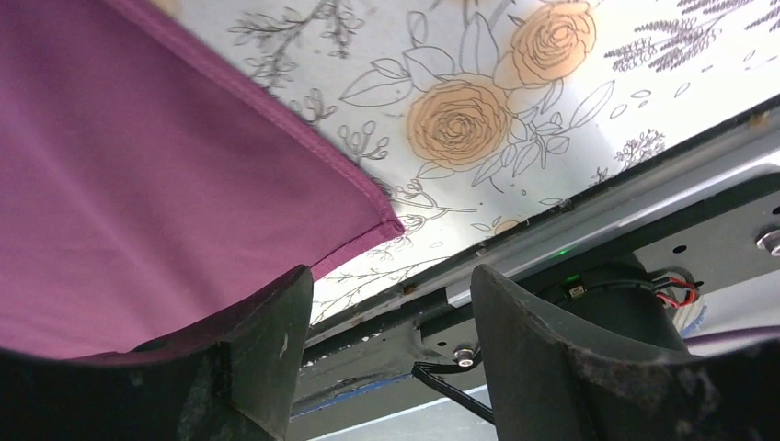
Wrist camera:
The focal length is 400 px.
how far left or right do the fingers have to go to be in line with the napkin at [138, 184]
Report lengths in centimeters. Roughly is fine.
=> Maybe 11 cm to the left.
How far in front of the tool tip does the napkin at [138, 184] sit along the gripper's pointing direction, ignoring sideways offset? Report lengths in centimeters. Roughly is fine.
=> 4 cm along the approach axis.
